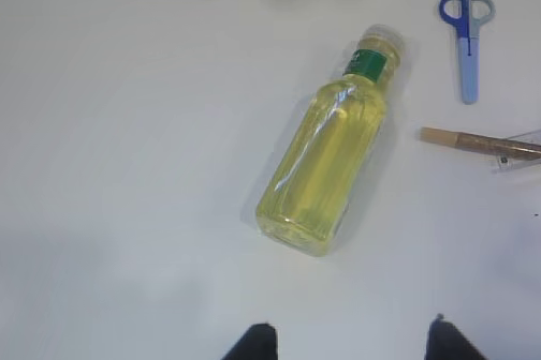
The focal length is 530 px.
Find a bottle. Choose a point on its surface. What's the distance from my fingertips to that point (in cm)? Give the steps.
Where the fingertips would meet: pixel (353, 359), depth ≈ 12.0 cm
Bottle: pixel (303, 205), depth ≈ 38.6 cm
Ahead = object depth - fingertip depth = 38.6 - 12.0 = 26.6 cm
Right of the fingertips ≈ -3.1 cm
Down from the fingertips ≈ -4.3 cm
Distance = sqrt(ahead^2 + right^2 + down^2) = sqrt(26.6^2 + (-3.1)^2 + (-4.3)^2) = 27.1 cm
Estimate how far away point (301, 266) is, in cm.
43.0
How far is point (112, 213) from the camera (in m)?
0.44
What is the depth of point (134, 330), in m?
0.41
